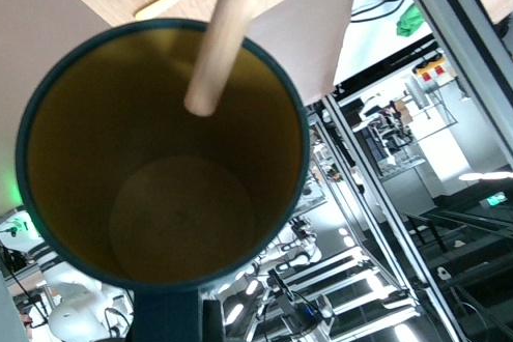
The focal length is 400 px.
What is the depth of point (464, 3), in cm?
45.8
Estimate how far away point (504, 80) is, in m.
0.441
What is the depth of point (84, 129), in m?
0.136
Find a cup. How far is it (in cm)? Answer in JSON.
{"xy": [159, 198], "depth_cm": 18.3}
